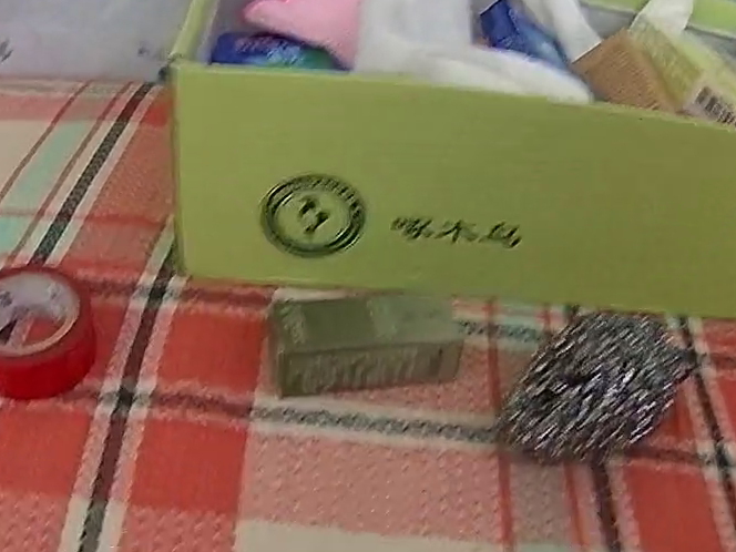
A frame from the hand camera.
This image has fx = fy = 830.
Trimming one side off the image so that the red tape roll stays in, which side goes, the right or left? Right.
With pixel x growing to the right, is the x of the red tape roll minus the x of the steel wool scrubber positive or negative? Negative.
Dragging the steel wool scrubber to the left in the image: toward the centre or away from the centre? Toward the centre.
